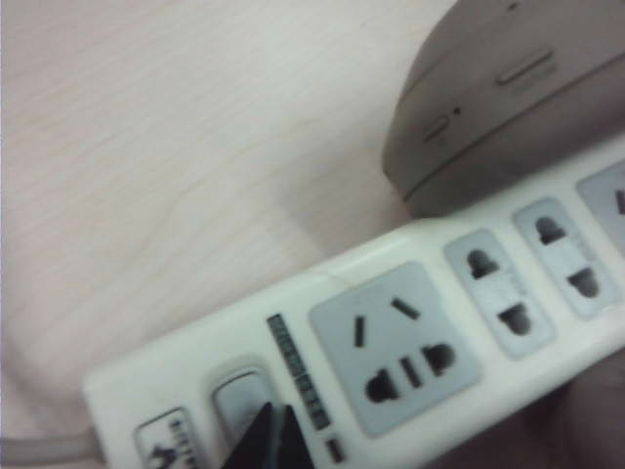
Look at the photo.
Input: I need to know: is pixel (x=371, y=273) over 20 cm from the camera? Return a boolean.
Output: false
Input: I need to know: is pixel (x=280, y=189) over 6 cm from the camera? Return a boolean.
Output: true
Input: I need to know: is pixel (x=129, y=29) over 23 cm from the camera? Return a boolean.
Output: false
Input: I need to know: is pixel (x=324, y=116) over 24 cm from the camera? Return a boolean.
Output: false
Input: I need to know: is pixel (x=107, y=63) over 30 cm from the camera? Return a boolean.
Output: false
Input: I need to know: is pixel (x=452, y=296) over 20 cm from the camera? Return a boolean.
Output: false
